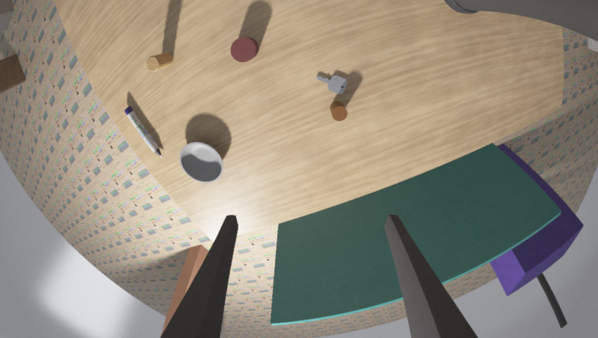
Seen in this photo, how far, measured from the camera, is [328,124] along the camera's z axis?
0.352 metres

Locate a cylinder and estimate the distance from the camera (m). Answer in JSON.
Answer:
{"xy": [338, 111], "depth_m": 0.314}

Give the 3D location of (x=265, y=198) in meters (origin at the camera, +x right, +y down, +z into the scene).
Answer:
(-0.065, 0.057, 0.437)

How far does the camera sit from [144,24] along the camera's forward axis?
0.810 feet

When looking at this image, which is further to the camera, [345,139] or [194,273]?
[194,273]

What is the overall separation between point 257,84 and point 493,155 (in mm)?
929

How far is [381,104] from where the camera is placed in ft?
1.087

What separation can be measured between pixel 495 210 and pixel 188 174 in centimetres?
85.6

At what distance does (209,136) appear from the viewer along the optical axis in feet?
1.187

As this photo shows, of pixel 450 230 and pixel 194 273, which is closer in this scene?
pixel 450 230

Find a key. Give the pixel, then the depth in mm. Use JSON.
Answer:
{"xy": [334, 83], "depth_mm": 311}

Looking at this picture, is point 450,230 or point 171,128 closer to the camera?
point 171,128

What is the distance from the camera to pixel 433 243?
1.907 ft

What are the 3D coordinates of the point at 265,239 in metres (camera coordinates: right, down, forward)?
(-0.280, 0.586, 1.822)

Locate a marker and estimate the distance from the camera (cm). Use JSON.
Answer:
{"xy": [142, 130], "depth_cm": 33.8}

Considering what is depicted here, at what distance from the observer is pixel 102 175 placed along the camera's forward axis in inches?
57.87

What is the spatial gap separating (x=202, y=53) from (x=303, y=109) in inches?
7.03

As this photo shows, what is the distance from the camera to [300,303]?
62.5 cm

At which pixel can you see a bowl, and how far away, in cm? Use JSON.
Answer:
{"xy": [201, 162], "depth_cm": 38.6}

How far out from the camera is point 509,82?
0.286m

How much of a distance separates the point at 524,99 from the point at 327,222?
29.88 inches
